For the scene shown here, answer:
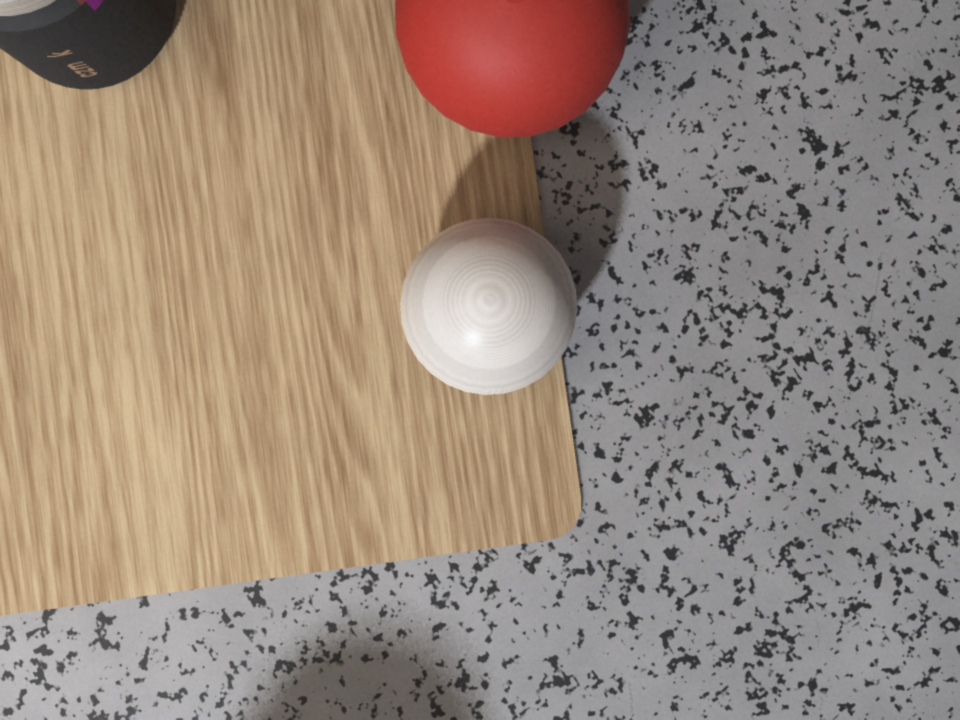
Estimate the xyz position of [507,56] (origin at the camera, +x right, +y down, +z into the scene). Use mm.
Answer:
(8, -90, 386)

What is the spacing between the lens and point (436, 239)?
1.344 ft

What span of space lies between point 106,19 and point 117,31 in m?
0.012

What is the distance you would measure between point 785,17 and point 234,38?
191mm

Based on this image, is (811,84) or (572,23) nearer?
(572,23)

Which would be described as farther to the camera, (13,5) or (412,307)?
(412,307)

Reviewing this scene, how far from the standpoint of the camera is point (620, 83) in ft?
1.483

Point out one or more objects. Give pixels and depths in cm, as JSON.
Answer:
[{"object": "ball", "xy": [488, 306], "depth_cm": 39.1}]

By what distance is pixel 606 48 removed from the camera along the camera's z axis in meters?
0.397

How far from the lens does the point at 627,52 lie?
45.2 centimetres

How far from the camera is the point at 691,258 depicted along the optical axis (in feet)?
1.478

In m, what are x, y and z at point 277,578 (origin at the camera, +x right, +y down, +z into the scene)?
(-0.070, 0.075, 0.448)

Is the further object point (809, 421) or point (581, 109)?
point (809, 421)

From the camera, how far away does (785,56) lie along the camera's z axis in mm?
452

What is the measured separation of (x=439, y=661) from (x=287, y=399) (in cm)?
10.4

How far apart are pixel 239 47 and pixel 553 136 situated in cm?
11.3

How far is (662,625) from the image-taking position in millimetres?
448

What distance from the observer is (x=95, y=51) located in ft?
1.337
